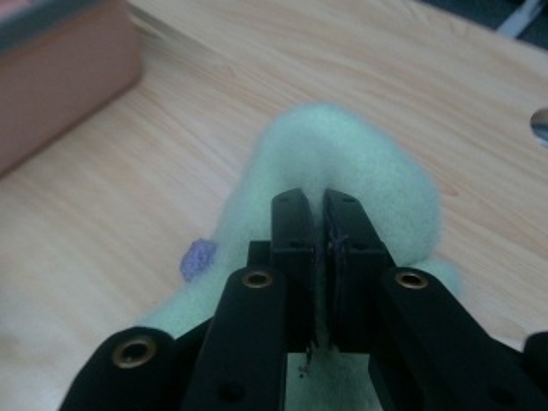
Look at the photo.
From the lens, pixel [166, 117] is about 27.6 cm away.
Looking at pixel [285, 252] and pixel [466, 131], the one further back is pixel [466, 131].
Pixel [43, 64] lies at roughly 22.3 cm from the camera.
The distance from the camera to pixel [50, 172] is 24.9 cm.
